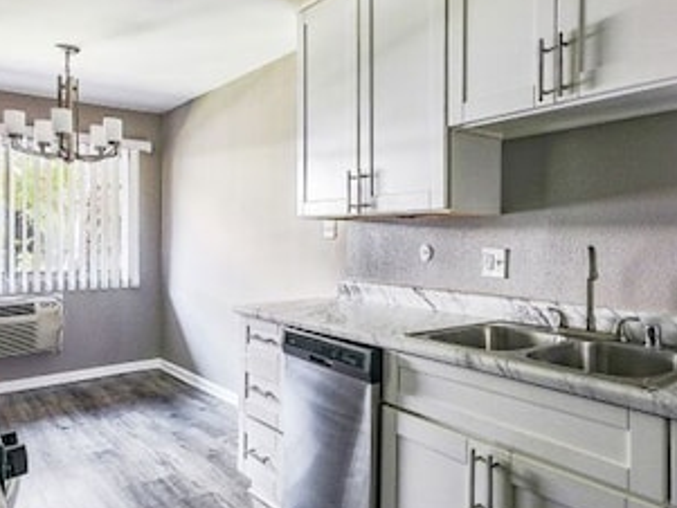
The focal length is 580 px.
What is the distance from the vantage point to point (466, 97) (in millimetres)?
1998

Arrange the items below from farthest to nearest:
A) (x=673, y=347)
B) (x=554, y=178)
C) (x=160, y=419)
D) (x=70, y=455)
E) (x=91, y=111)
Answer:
(x=91, y=111), (x=160, y=419), (x=70, y=455), (x=554, y=178), (x=673, y=347)

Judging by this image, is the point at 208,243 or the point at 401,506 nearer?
the point at 401,506

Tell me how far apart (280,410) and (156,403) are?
228 cm

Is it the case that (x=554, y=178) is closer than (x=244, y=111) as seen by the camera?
Yes

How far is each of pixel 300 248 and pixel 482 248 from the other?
62.0 inches

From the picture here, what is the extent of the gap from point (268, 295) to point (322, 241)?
75cm

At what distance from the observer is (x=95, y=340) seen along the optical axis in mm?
5307

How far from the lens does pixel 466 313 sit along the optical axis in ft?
7.90

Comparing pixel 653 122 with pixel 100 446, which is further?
pixel 100 446

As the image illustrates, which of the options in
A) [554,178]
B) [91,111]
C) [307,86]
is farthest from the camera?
[91,111]

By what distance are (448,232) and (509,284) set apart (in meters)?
0.41

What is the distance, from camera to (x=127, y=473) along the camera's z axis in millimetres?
3226

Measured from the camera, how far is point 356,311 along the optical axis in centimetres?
266

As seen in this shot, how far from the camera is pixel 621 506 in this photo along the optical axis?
4.07ft

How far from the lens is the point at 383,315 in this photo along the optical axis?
250 cm

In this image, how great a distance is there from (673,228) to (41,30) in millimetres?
3463

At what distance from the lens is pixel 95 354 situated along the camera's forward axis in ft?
17.4

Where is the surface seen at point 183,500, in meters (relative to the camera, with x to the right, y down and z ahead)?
(-0.72, 1.19, 2.87)

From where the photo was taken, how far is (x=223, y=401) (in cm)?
452

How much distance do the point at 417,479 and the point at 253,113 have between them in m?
3.09

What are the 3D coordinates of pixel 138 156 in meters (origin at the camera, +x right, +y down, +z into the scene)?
(-1.76, -0.88, 5.50)

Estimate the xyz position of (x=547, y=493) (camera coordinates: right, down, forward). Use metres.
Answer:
(0.54, 0.62, 1.42)
